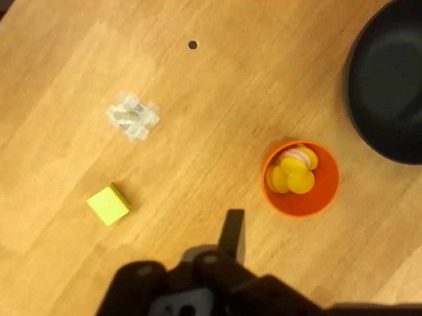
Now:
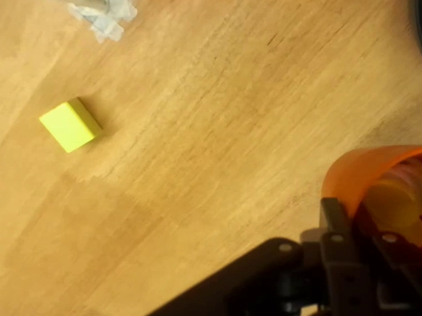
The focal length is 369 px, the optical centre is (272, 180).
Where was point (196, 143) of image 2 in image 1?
[203, 209]
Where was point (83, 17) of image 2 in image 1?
[119, 125]
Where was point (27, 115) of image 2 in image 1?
[70, 201]
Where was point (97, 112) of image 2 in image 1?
[127, 193]
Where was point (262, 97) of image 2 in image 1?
[251, 170]
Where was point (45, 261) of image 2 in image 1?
out of view
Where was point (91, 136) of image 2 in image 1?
[127, 210]
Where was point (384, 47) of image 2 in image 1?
[332, 128]
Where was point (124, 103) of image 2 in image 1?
[148, 184]
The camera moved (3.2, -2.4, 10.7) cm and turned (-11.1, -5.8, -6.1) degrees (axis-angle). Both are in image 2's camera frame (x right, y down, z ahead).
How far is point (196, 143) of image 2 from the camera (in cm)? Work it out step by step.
Match in image 1: (203, 209)
Lens distortion: small
With the camera's turn undone = (203, 209) rotated by (11.1, 5.8, 6.1) degrees = (242, 132)
Parallax in x = 242 - 196 = 46 px
Pixels from centre = 242 - 272 = -30 px
Depth = (focal length · move right - pixels from centre · move ahead) / parallax = (369 · 3.2 - (-30) · 10.7) / 46 = (1180.8 - (-321)) / 46 = 1501.8 / 46 = 32.6 cm
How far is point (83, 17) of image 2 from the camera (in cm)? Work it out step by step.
Match in image 1: (119, 125)
Lens distortion: small
With the camera's turn undone = (119, 125) rotated by (11.1, 5.8, 6.1) degrees = (165, 38)
Parallax in x = 165 - 83 = 82 px
Pixels from centre = 165 - 272 = -107 px
Depth = (focal length · move right - pixels from centre · move ahead) / parallax = (369 · 3.2 - (-107) · 10.7) / 82 = (1180.8 - (-1144.9)) / 82 = 2325.7 / 82 = 28.4 cm
